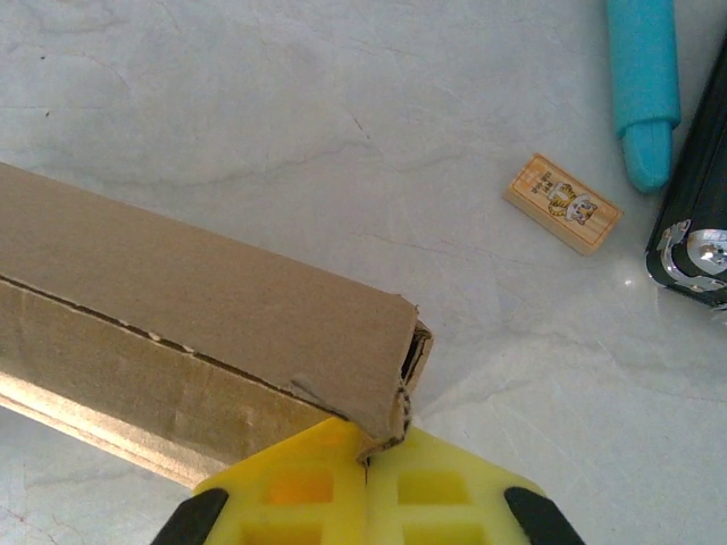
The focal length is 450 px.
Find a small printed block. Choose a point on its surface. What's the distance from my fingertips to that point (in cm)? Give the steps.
Where the fingertips would meet: pixel (365, 442), depth ≈ 9.3 cm
Small printed block: pixel (563, 204), depth ≈ 25.1 cm
Ahead = object depth − fingertip depth = 25.1 − 9.3 = 15.8 cm
Right of the fingertips ≈ 11.5 cm
Down from the fingertips ≈ -7.4 cm
Total distance = √(ahead² + right² + down²) = √(15.8² + 11.5² + (-7.4)²) = 20.9 cm
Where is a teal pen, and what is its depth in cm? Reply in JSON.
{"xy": [642, 33], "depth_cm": 25.1}
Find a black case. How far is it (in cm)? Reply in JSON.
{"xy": [687, 244], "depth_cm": 20.5}
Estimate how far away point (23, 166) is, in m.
0.30
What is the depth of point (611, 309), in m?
0.25
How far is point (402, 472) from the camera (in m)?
0.07
